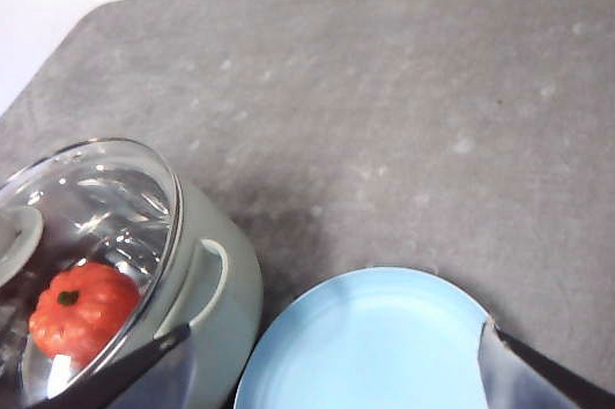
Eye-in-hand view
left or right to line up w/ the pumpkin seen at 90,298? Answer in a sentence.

Measured against the claw, the pumpkin seen at 90,298 lies left.

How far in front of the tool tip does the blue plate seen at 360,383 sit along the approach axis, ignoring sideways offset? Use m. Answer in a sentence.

For the fingertips to be even with the blue plate seen at 360,383, the arm must advance 0.196 meters.

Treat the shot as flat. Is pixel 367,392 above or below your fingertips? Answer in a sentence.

In the shot, pixel 367,392 is below the fingertips.

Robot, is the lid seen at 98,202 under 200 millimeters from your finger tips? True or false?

False

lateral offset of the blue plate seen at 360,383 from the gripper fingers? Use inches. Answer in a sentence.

Centering the tool tip on the blue plate seen at 360,383 calls for a sideways translation of 0.7 inches right.

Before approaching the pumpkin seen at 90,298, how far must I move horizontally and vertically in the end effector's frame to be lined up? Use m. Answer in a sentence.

To line the gripper up with the pumpkin seen at 90,298 in its own frame, it should move 0.176 meters left and 0.105 meters down.

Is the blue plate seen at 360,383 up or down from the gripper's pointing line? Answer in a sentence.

In the gripper frame, the vertical direction toward the blue plate seen at 360,383 is down.

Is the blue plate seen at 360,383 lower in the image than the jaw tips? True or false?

True.

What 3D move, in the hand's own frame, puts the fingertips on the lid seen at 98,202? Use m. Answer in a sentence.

The TCP reaches the lid seen at 98,202 after a tool-frame translation of 0.199 meters left, 0.060 meters down and 0.303 meters forward.

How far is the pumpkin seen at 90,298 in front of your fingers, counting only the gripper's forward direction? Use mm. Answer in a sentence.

Measured along the approach axis, the fingertips are short of the pumpkin seen at 90,298 by 218 millimeters.

